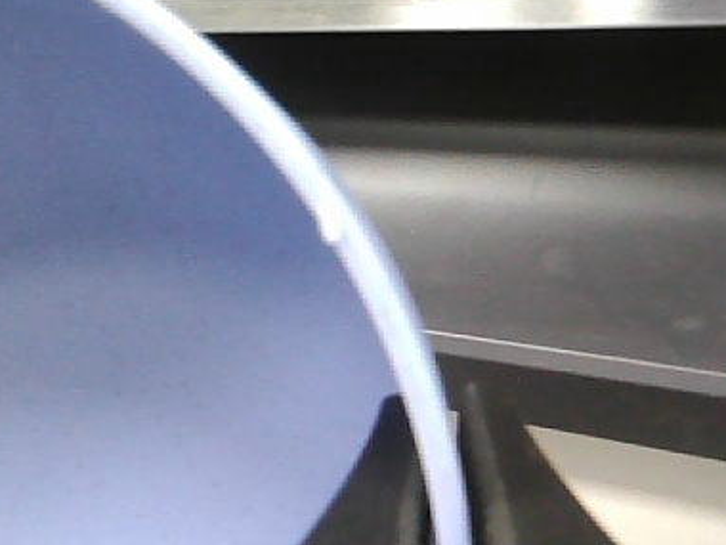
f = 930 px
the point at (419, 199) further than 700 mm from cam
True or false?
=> False.
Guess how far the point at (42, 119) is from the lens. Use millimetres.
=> 137 mm.
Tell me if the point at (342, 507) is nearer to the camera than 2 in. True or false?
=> False.
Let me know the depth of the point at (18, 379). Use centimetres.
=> 15.6 cm.
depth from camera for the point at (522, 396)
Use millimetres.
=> 306 mm.
